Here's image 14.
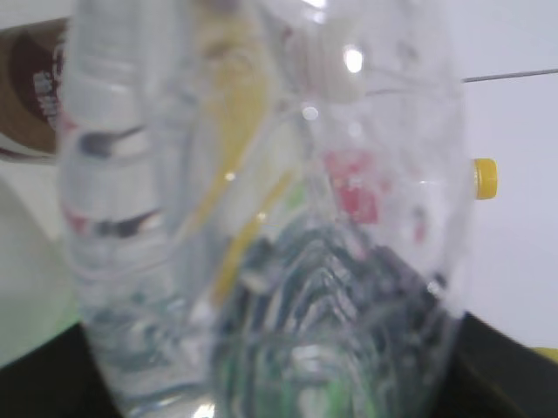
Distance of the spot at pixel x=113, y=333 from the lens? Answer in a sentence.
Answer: Its depth is about 7.9 cm.
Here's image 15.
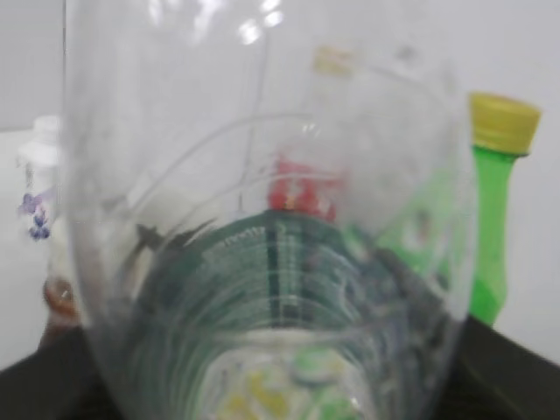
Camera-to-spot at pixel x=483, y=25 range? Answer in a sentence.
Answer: Its depth is about 32.1 cm.
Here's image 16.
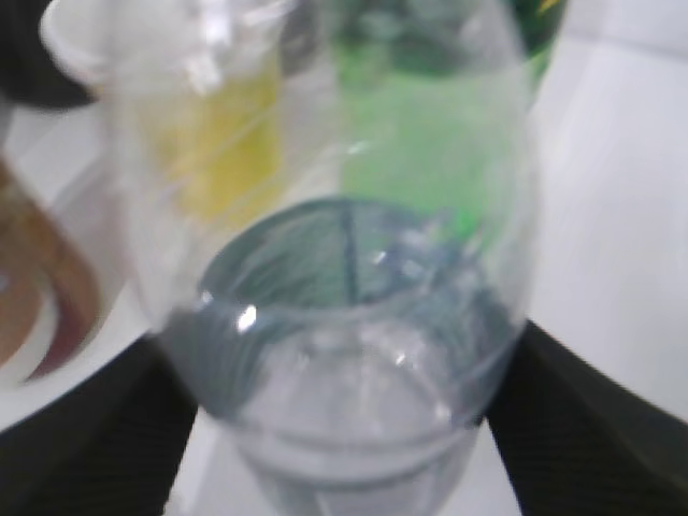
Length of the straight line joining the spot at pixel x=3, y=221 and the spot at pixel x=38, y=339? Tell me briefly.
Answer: Roughly 3.6 cm.
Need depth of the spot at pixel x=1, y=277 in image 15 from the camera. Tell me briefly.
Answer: Around 30.9 cm.
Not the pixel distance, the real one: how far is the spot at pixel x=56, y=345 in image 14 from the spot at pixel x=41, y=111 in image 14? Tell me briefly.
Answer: Roughly 10.8 cm in a straight line.
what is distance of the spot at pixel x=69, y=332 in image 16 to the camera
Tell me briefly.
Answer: 16.1 cm, roughly.
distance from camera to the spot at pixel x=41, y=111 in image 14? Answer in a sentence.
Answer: I'd estimate 15.5 cm.
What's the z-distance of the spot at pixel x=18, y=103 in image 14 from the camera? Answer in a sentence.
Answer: I'd say 15.5 cm.
